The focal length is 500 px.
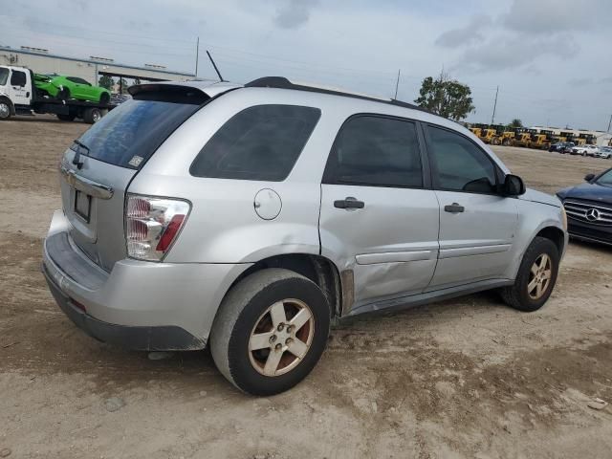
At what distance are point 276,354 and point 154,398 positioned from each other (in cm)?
72

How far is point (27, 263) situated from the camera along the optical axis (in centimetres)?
470

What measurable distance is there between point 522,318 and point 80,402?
358 centimetres

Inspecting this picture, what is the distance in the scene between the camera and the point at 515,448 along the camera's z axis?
261cm

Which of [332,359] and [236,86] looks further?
[332,359]

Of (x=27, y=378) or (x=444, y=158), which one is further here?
(x=444, y=158)

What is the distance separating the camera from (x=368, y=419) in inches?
108

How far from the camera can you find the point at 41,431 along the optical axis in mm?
2436

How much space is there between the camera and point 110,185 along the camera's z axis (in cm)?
250

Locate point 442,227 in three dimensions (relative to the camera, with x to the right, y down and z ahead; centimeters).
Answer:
(96, -2, 354)

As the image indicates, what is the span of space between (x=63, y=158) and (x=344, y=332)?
2.31m

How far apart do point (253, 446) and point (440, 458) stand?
922 mm

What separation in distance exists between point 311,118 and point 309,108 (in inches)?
2.3

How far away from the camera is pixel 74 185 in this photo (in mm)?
2873

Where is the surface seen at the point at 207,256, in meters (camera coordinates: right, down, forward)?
(-0.48, 0.13, 2.46)

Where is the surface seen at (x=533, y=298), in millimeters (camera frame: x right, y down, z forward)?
(2065, 630, 4570)

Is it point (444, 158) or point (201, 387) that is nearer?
point (201, 387)

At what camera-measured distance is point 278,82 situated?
297 cm

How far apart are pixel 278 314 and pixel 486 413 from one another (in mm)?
1341

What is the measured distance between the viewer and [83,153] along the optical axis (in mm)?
2957

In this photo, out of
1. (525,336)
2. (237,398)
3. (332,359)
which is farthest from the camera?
(525,336)

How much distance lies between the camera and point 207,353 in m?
3.34

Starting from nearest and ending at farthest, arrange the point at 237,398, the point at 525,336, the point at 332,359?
the point at 237,398 → the point at 332,359 → the point at 525,336
